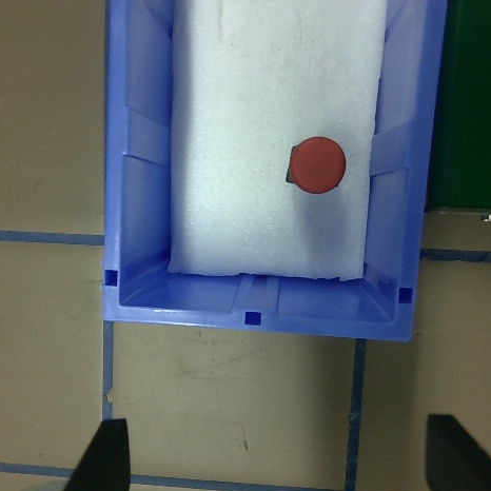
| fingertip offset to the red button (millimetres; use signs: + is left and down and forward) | [-42, -100, +181] |
